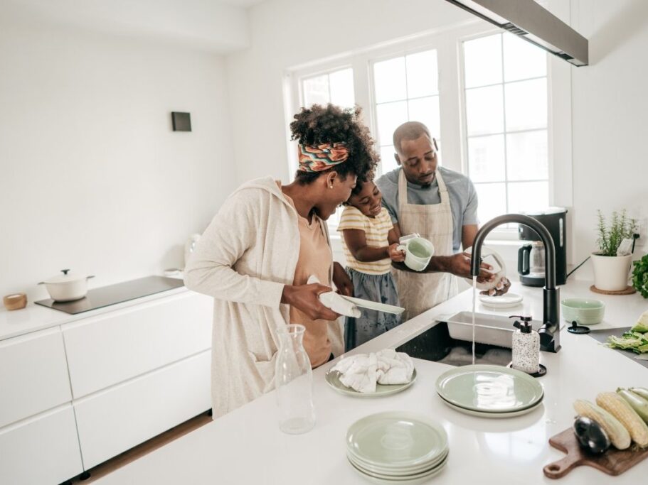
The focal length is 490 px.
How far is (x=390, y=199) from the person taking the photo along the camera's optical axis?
2.24 m

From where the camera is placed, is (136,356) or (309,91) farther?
(309,91)

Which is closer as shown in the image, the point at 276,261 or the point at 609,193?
the point at 276,261

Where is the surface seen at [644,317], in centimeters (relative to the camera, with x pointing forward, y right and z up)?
(156, 102, -24)

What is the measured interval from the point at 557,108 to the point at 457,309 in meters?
1.24

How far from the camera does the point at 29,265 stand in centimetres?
296

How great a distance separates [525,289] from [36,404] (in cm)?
238

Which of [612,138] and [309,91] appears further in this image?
[309,91]

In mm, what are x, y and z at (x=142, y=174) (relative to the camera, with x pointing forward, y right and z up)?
(3514, -1276, 481)

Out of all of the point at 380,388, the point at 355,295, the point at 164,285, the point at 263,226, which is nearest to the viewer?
the point at 380,388

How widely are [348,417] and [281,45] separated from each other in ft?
10.2

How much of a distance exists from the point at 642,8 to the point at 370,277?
1.69 metres

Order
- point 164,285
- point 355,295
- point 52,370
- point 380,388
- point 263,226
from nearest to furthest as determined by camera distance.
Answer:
1. point 380,388
2. point 263,226
3. point 355,295
4. point 52,370
5. point 164,285

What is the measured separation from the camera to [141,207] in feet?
11.5

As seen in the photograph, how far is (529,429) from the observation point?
104 cm

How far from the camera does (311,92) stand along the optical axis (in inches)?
146

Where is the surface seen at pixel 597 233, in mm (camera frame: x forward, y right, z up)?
(2414, 1354, 42)

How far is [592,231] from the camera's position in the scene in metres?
2.43

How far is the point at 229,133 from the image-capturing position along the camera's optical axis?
13.5 ft

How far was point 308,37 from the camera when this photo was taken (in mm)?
3461

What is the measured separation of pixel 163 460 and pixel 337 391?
1.46 feet

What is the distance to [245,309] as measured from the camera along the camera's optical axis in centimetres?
156

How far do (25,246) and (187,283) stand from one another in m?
1.96
